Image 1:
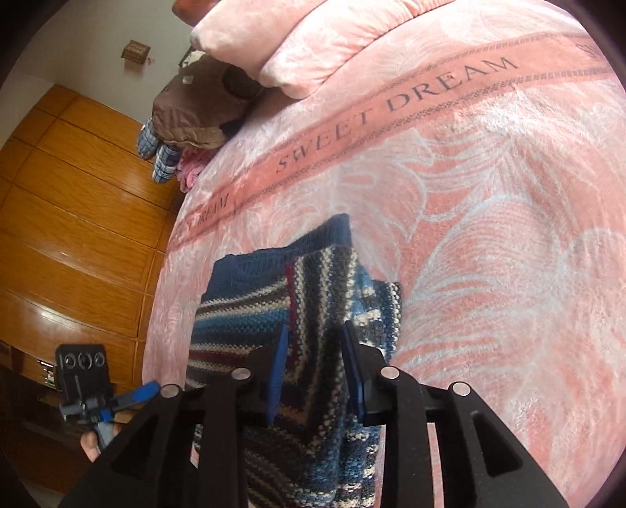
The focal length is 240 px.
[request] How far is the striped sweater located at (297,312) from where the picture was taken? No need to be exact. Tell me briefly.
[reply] Around 16 centimetres.
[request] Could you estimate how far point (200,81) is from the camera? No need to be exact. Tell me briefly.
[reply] 60 centimetres.
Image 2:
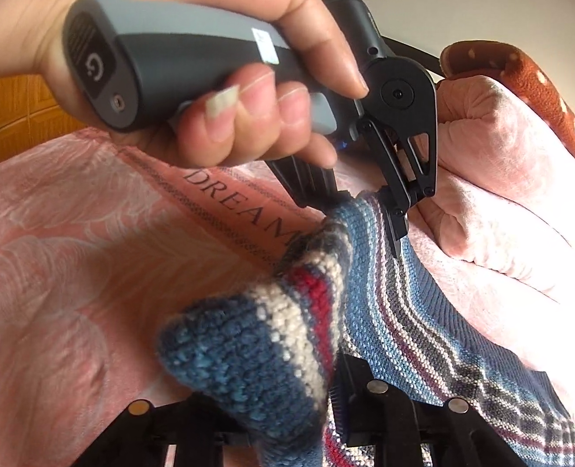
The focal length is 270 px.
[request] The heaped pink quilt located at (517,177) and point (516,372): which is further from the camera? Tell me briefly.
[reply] The heaped pink quilt located at (517,177) is the farther one.
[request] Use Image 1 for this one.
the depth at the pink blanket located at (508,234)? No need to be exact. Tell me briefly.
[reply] Around 13 centimetres.
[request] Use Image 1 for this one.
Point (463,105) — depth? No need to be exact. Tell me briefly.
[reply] Around 18 centimetres.
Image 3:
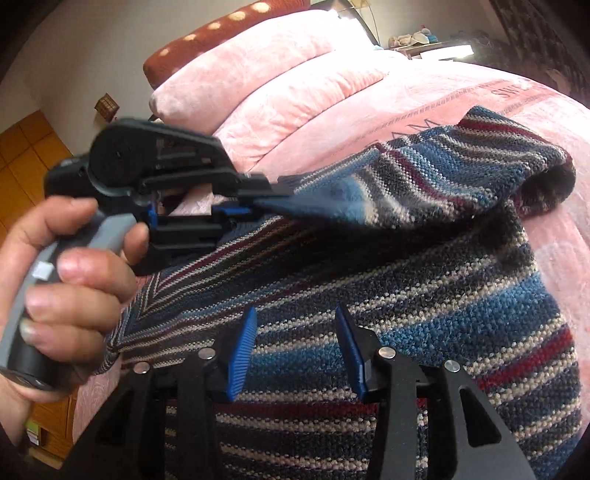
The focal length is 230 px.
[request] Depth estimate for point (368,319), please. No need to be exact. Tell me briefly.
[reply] Depth: 13 centimetres.
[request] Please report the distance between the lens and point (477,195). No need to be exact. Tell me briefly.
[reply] I'd estimate 10 centimetres.
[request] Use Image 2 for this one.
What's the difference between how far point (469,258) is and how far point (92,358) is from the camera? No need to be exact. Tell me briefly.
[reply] 26 centimetres, approximately.
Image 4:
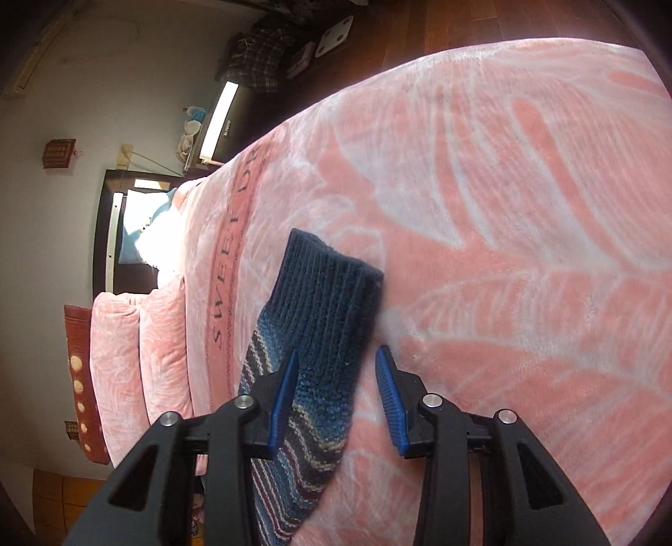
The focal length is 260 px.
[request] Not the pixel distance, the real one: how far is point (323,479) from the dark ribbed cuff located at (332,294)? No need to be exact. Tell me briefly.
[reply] My estimate is 13 centimetres.
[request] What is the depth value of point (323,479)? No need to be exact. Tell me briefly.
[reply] Maybe 14 centimetres.
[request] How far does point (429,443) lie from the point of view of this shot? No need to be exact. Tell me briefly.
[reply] Around 6 centimetres.
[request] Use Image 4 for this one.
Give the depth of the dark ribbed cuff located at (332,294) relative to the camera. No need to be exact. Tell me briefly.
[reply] Roughly 14 centimetres.
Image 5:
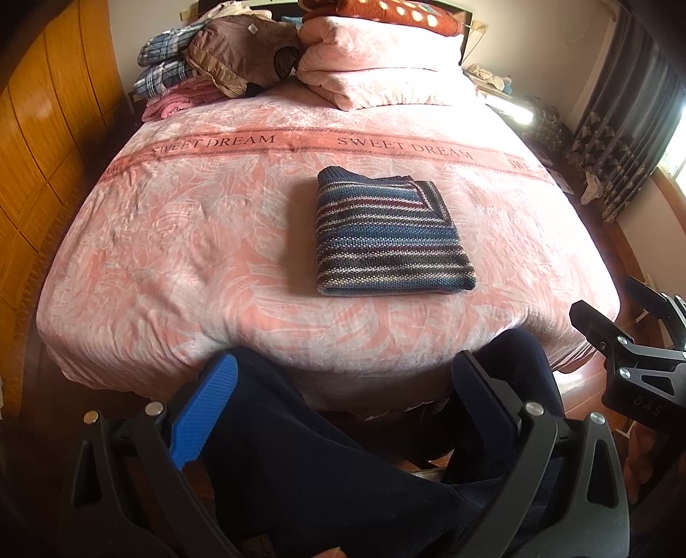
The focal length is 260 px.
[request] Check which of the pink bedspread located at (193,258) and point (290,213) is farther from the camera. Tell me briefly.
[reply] I think point (290,213).
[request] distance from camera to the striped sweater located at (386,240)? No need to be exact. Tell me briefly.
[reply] 41 centimetres or so.
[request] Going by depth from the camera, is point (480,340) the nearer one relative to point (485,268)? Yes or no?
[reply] Yes.
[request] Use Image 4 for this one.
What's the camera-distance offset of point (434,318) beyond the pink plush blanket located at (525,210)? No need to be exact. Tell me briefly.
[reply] 3 centimetres more distance.
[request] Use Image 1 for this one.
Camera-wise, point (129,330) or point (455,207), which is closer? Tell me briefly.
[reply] That would be point (455,207).
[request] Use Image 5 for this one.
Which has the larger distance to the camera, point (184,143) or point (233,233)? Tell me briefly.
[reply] Point (184,143) is deeper.
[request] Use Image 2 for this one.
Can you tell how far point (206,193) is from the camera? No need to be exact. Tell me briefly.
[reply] Its depth is about 36 centimetres.
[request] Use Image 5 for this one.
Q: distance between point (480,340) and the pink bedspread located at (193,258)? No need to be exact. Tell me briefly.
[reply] roughly 53 centimetres
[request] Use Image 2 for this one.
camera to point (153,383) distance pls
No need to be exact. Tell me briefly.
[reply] Around 15 centimetres.
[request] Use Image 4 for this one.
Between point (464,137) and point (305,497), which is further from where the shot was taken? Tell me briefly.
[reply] It's point (305,497).
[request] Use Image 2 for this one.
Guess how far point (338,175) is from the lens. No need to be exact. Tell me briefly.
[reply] Its depth is about 55 centimetres.
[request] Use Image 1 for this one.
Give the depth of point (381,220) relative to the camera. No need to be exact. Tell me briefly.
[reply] Somewhere near 21 centimetres.
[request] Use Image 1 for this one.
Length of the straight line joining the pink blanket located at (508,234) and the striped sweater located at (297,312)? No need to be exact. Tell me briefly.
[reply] Approximately 16 centimetres.
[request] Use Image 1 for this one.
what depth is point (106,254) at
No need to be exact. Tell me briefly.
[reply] Roughly 137 centimetres from the viewpoint.
